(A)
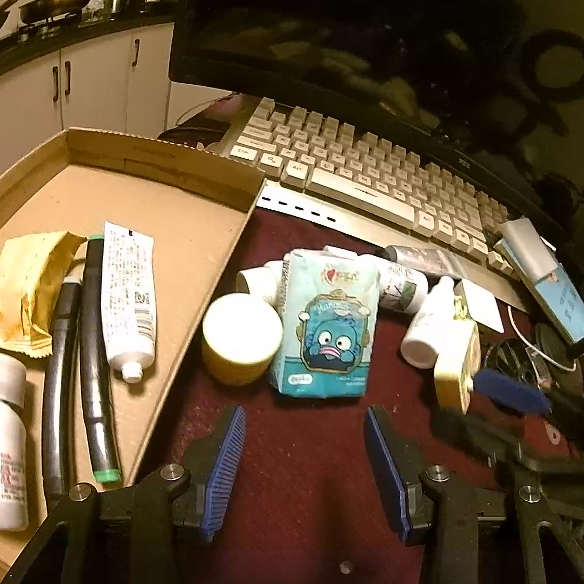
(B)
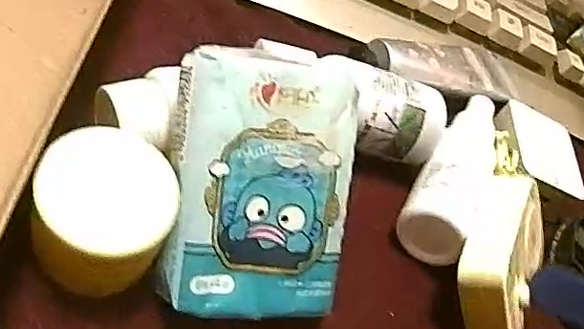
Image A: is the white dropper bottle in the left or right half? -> right
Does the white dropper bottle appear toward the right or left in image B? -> right
